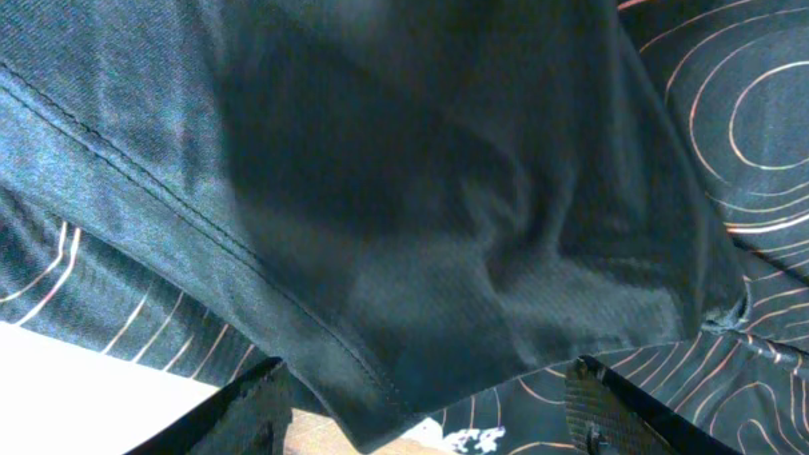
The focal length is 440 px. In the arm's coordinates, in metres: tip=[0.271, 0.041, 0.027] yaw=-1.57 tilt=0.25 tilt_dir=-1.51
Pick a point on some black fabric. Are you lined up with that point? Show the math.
Black fabric: at (390, 167)
Where the gripper would land: (399, 297)
Gap right in the image ≈ -0.001 m
Gap up in the image ≈ 0.037 m
Image right, in the arm's axes = (cos(yaw), sin(yaw)) = (cos(-1.57), sin(-1.57)) = (0.001, -1.000)
Image up, in the arm's axes = (-sin(yaw), cos(yaw)) = (1.000, 0.001)
Move = gap right · image right + gap up · image up = -0.001 · (0.001, -1.000) + 0.037 · (1.000, 0.001) = (0.037, 0.001) m
Target = tip + move = (0.271, 0.041) + (0.037, 0.001) = (0.308, 0.042) m
Length of the move = √(0.037² + 0.001²) = 0.037 m
Lined up (within 0.02 m)? 0.037 ≥ 0.02, so no
